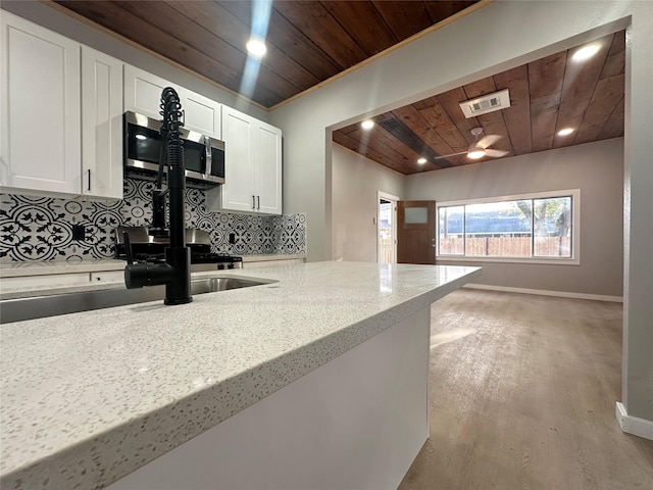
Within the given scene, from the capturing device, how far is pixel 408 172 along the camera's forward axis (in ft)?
20.5

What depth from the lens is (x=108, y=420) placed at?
22 centimetres

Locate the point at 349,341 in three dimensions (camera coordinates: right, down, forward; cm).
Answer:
(4, 16, 47)

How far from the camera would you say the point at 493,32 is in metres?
1.91

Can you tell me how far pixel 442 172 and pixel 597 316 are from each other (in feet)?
11.8

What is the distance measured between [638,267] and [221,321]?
6.77ft

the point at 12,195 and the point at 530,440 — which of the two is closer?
the point at 530,440

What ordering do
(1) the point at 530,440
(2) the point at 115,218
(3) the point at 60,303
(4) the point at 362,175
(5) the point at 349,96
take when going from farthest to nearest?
(4) the point at 362,175
(5) the point at 349,96
(2) the point at 115,218
(1) the point at 530,440
(3) the point at 60,303

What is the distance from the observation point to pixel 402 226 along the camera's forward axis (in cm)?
631

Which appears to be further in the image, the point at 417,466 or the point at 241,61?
the point at 241,61

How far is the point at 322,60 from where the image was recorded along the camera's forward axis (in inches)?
98.7

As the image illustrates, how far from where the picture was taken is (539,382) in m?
2.10

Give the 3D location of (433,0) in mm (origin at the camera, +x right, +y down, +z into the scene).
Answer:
(714, -1636, 1896)

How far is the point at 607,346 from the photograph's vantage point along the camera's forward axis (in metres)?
2.74

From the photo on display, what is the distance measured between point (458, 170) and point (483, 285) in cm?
239

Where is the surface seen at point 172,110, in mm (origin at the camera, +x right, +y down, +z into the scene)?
(-353, -308, 650)

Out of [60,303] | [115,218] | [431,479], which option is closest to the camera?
[60,303]

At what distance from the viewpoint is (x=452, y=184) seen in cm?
597

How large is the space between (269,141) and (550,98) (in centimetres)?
308

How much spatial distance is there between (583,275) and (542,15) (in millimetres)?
4590

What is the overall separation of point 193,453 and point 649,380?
218 cm

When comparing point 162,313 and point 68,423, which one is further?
point 162,313

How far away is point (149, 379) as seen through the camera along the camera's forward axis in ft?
0.95
